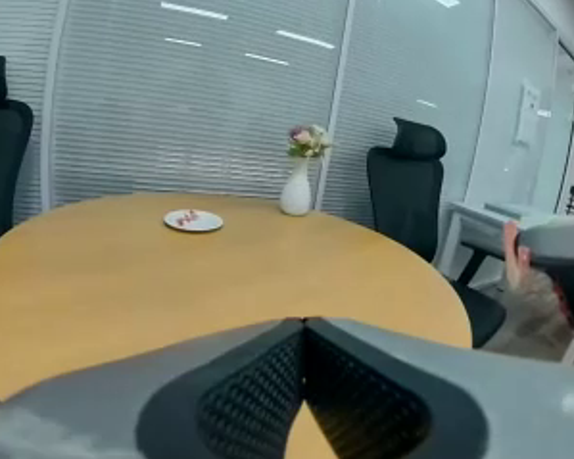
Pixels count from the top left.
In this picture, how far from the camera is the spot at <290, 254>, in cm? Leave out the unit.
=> 67.8
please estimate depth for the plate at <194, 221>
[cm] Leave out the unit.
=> 74.3
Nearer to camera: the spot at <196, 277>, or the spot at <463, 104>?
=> spot at <196, 277>
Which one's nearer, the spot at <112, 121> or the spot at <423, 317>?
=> spot at <423, 317>
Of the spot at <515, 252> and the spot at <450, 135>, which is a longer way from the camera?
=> spot at <450, 135>
